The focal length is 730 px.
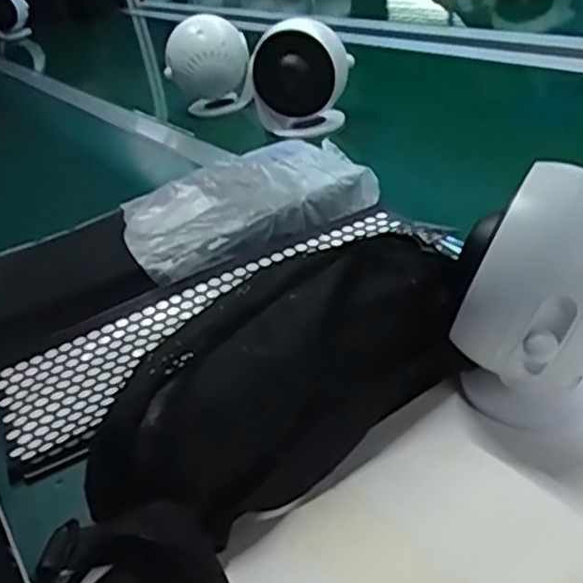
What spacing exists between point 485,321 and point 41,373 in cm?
32.6

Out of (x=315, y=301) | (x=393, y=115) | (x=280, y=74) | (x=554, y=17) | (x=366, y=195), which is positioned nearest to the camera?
(x=315, y=301)

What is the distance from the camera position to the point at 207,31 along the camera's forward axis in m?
0.991

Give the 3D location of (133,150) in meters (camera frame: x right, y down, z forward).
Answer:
(-0.372, -0.332, 1.728)

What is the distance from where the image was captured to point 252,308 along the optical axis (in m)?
0.395

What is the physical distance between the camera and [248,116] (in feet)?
3.566

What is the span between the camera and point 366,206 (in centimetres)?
65.8

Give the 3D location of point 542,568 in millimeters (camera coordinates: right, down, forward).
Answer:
(113, 125, 328)

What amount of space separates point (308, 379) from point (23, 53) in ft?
6.189

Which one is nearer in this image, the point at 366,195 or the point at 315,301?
the point at 315,301

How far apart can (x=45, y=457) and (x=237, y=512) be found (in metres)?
0.156

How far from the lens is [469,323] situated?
1.233 ft

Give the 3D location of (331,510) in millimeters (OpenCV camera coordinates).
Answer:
(21, 113, 377)

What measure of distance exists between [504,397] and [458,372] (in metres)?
0.032

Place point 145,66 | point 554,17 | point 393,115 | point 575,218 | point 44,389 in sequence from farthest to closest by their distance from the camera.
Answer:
point 145,66 > point 554,17 > point 393,115 > point 44,389 > point 575,218

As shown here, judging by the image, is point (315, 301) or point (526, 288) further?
point (315, 301)

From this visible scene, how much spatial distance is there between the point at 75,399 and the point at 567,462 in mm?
318

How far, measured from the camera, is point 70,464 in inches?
17.67

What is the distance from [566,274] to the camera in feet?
1.144

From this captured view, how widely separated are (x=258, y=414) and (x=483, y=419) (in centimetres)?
13.4

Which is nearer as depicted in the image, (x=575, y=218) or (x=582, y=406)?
(x=575, y=218)

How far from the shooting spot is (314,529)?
0.369 metres

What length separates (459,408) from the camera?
425 mm
